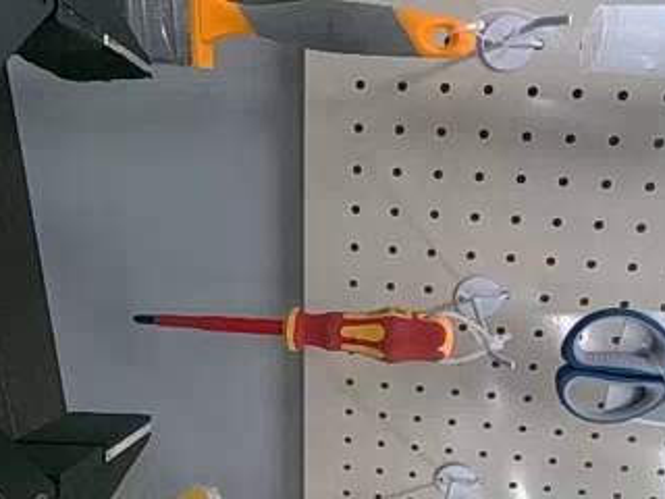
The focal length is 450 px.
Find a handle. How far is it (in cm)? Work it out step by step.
Position in the image: (395, 335)
Opposite edges: (285, 335), (454, 335)
Span in the image = 454 - 285 = 169 px
Physical span ≈ 9.7 cm
Depth = focal length × physical span / span in the image = 450 × 9.7 / 169 = 25.8 cm
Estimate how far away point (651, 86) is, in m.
0.290
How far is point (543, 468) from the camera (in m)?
0.376
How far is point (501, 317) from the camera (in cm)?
34.4
